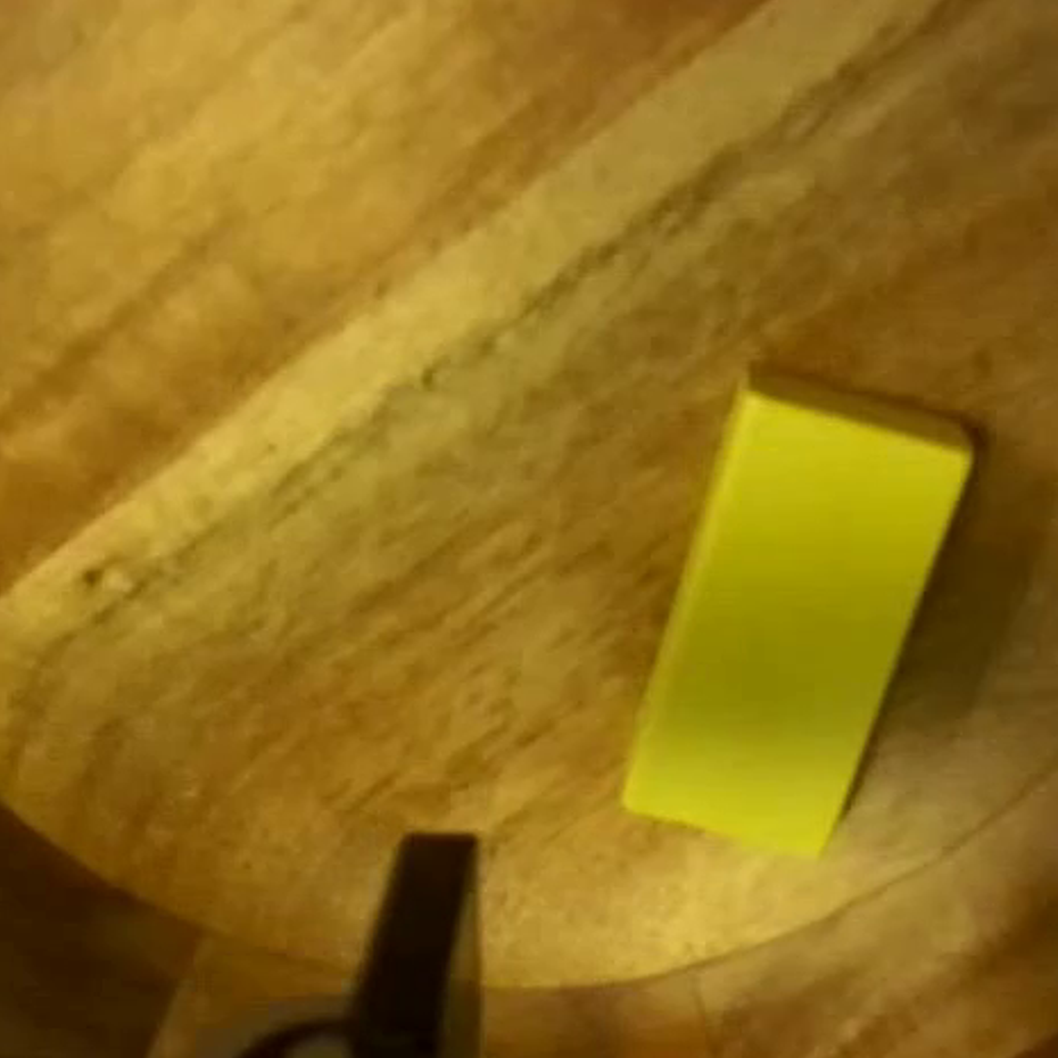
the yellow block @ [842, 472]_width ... 1.2 inches
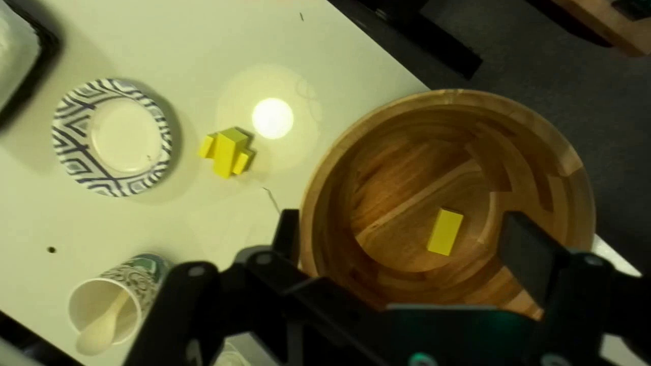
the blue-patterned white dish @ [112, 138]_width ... 5.9 inches
